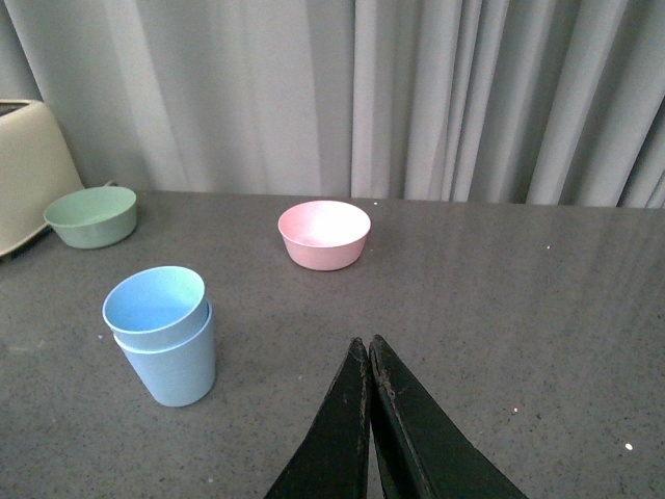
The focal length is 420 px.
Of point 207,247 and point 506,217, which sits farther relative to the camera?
point 506,217

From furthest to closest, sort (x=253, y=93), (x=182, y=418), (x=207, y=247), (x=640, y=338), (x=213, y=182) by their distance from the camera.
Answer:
(x=213, y=182) > (x=253, y=93) > (x=207, y=247) > (x=640, y=338) > (x=182, y=418)

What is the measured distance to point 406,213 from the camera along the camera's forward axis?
2.203 feet

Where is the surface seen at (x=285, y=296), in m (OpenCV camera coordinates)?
(-0.056, 0.050, 0.490)

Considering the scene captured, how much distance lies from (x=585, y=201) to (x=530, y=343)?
0.392 m

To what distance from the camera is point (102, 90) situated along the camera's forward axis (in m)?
0.665

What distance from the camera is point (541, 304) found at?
1.572 ft

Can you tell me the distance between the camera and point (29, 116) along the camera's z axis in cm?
58.4

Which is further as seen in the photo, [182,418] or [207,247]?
[207,247]

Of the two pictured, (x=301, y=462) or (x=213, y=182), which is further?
(x=213, y=182)

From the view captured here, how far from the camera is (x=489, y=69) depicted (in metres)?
0.565

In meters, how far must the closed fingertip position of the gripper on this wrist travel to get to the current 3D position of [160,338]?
0.247

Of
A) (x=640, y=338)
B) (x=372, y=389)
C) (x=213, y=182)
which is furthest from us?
(x=213, y=182)

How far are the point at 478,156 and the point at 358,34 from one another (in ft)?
0.869

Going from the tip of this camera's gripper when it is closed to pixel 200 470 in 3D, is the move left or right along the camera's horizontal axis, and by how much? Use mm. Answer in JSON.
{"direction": "left", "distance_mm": 110}

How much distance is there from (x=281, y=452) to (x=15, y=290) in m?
0.409

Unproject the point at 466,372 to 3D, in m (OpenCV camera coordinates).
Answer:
(0.128, 0.113, 0.395)

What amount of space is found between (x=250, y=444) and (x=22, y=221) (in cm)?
48.6

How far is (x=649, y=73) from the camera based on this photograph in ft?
1.823

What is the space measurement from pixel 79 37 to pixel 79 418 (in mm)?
564

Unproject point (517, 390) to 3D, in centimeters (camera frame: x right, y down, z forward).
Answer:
(16.9, 12.4, 37.6)

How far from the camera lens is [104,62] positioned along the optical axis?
636mm

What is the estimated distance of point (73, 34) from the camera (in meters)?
0.617

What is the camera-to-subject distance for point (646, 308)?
0.471m

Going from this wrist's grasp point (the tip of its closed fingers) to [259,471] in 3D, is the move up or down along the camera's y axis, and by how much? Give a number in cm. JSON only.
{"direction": "down", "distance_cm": 14.3}

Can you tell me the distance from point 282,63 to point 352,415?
619 mm

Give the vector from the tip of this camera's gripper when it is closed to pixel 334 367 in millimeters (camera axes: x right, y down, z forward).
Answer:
(-7, 86, 299)
